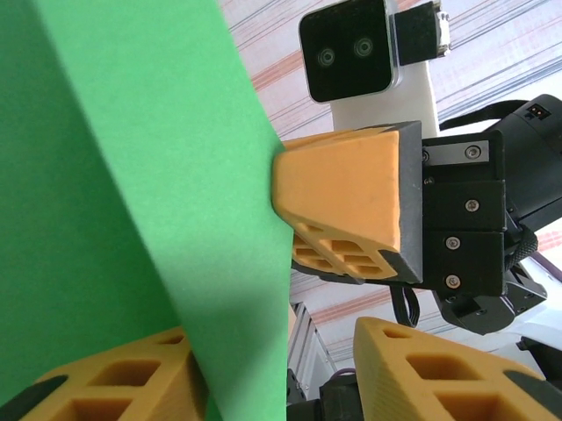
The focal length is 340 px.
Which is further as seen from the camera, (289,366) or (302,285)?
(302,285)

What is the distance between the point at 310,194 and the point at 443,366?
0.05 metres

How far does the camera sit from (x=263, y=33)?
0.66 meters

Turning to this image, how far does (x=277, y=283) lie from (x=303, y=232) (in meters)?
0.02

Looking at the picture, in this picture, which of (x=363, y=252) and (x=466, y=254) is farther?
(x=466, y=254)

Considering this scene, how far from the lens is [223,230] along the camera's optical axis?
79 mm

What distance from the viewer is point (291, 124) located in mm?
686

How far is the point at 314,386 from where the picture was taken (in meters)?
0.67

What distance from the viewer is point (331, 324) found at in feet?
2.58

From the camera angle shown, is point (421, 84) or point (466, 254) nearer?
point (466, 254)

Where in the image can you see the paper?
(149, 175)

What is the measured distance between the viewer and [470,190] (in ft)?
0.44

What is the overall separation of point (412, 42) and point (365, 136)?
84 mm

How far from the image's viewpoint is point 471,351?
70 mm

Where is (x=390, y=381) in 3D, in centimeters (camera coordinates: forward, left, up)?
(6.5, -2.2, -3.3)

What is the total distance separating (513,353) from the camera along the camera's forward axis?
0.58m

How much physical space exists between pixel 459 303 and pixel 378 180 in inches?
7.52

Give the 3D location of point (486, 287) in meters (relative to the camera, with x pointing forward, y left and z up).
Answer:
(0.128, -0.079, -0.030)
